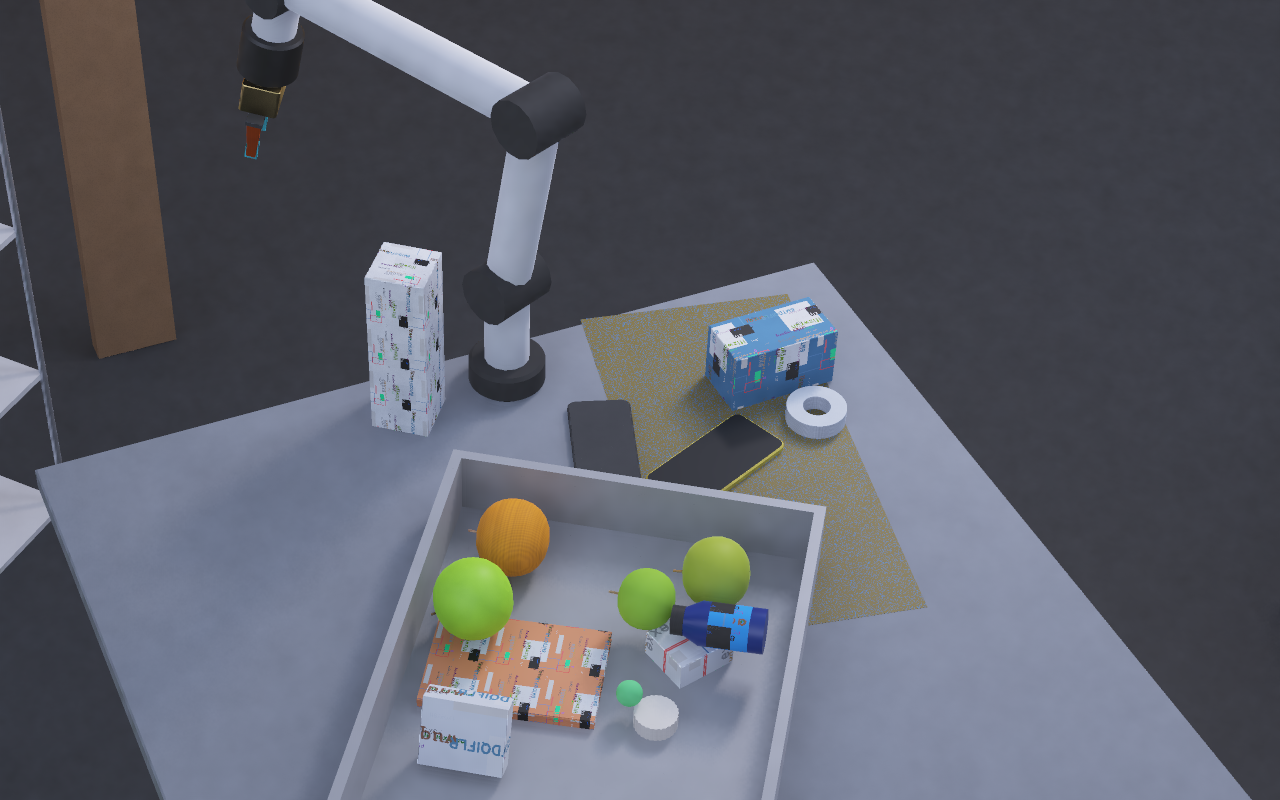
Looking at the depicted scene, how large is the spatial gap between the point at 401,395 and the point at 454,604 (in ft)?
1.133

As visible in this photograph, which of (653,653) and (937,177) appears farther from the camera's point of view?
(937,177)

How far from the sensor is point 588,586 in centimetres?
244.8

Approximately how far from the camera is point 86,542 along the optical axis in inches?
97.37

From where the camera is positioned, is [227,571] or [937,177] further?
[937,177]

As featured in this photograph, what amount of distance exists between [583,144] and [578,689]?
7.451 ft

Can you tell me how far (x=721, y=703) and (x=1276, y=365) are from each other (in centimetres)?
202.8

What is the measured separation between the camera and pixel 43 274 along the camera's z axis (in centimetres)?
411.0

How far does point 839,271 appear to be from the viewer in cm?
420.1

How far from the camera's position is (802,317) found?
2677 millimetres

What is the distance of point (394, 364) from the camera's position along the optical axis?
8.381ft

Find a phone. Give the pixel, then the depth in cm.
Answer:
[721,456], 259.7 cm

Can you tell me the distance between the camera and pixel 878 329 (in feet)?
13.397

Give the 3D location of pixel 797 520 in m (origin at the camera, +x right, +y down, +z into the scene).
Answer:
(0.165, 0.126, 2.452)

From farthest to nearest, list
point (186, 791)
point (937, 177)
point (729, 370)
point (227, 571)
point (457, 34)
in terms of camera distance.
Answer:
1. point (457, 34)
2. point (937, 177)
3. point (729, 370)
4. point (227, 571)
5. point (186, 791)

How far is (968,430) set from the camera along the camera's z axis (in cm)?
389.6

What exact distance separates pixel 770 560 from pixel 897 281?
1.770m

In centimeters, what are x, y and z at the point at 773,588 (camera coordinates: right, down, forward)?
(14.0, 19.8, 245.6)
